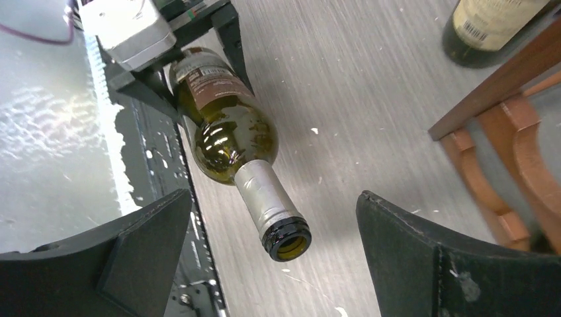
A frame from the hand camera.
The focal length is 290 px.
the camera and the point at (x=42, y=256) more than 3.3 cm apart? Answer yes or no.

Yes.

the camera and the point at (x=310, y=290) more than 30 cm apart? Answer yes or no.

Yes.

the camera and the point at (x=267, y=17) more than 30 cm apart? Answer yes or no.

Yes.

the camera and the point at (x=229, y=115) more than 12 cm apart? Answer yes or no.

Yes.

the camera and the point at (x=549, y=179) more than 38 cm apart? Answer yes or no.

No.

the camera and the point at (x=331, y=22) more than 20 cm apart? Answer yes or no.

Yes.

